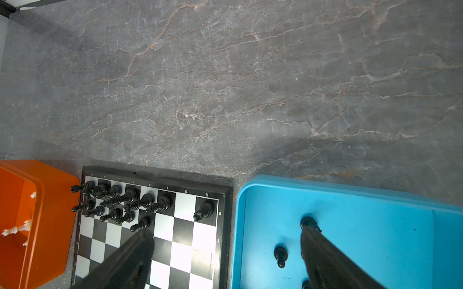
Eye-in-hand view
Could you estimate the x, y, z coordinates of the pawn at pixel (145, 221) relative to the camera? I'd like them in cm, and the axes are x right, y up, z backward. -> (-11.7, -10.6, -23.7)
